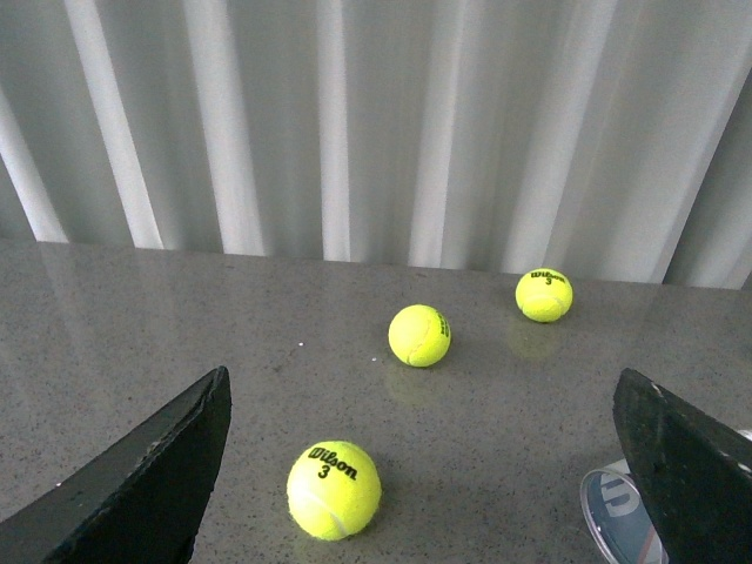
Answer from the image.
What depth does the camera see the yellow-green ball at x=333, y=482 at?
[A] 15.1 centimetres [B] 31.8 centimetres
[B]
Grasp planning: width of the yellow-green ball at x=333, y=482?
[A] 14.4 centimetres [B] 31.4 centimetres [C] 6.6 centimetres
[C]
